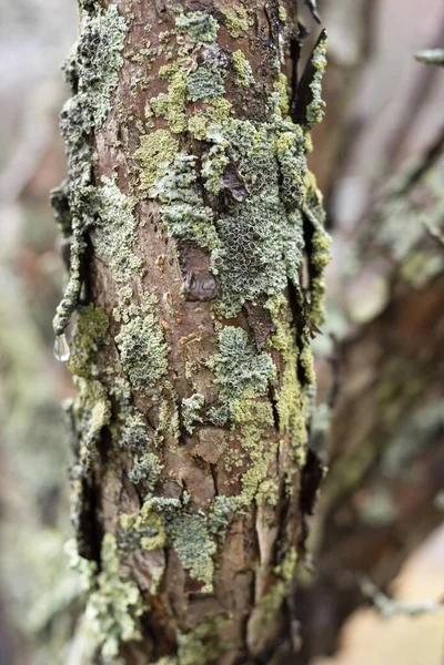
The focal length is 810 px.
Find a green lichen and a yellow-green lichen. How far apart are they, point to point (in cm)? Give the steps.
Green lichen: at (262, 210), depth ~ 23.7 cm
Yellow-green lichen: at (291, 385), depth ~ 25.5 cm
Difference across the image ~ 5.4 cm
Depth difference = 25.5 - 23.7 = 1.8 cm
Distance = sqrt(difference across the image**2 + depth difference**2) = sqrt(5.4**2 + 1.8**2) = 5.7 cm
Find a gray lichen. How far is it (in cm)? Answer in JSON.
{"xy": [238, 370], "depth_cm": 24.1}
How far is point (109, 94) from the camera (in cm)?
23.3
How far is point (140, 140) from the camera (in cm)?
23.1
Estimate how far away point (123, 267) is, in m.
0.24
